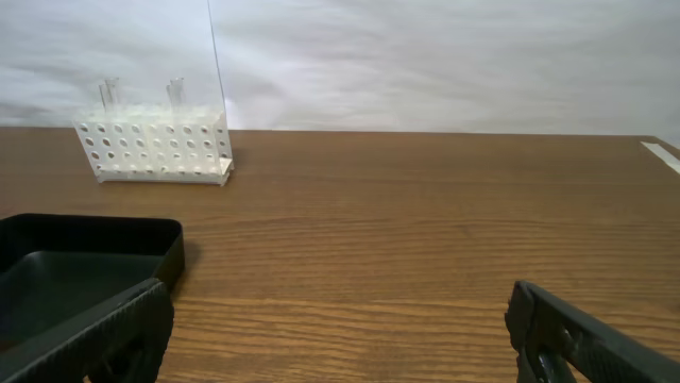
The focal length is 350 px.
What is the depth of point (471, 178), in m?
0.483
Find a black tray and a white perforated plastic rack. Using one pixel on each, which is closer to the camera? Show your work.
Black tray: at (77, 259), depth ≈ 34.3 cm
White perforated plastic rack: at (150, 143), depth ≈ 44.2 cm
Comparison: 34.3 < 44.2
Answer: black tray
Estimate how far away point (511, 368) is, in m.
0.252
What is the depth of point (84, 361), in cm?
6.6
